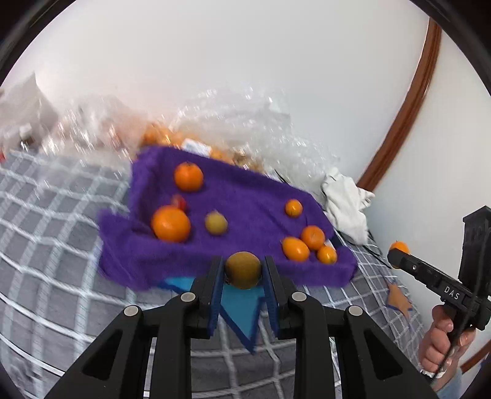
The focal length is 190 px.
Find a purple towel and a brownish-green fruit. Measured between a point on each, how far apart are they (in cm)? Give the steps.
Purple towel: at (245, 212), depth ≈ 30.0 cm
Brownish-green fruit: at (243, 269), depth ≈ 11.3 cm
Offset across the image ≈ 3.6 cm
Depth offset = 30.0 − 11.3 = 18.7 cm
Straight-line distance = √(offset across the image² + depth offset²) = √(3.6² + 18.7²) = 19.0 cm
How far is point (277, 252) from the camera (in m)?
0.26
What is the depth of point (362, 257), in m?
0.38
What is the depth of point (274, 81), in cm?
37.7
